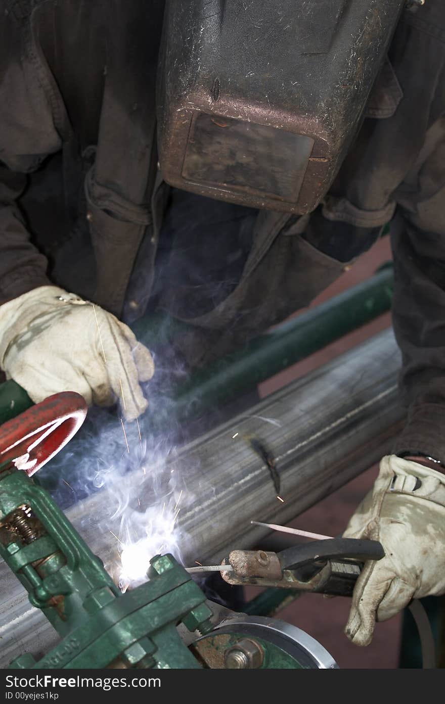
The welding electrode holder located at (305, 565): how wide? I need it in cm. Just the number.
4.8
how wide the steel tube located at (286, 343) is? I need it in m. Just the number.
0.064
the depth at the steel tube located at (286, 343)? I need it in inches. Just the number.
69.1
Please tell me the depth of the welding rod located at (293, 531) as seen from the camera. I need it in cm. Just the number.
126.5
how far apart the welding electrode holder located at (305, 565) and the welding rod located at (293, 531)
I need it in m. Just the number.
0.107
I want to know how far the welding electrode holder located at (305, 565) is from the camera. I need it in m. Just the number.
1.160
